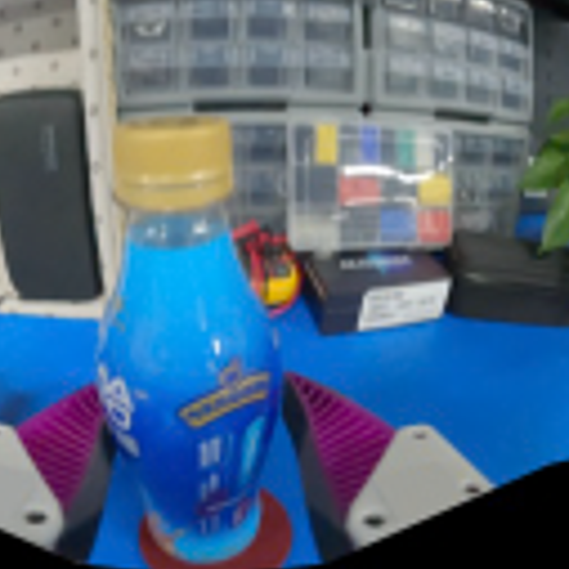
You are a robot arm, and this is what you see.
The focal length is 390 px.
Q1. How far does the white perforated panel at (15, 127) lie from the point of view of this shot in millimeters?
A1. approx. 261 millimeters

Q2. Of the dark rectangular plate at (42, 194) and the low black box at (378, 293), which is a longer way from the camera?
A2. the low black box

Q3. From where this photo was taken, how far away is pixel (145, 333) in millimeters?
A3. approx. 93 millimeters

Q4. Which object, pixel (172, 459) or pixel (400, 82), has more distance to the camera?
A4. pixel (400, 82)

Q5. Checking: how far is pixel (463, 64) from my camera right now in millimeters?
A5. approx. 394 millimeters

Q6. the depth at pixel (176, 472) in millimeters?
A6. approx. 109 millimeters

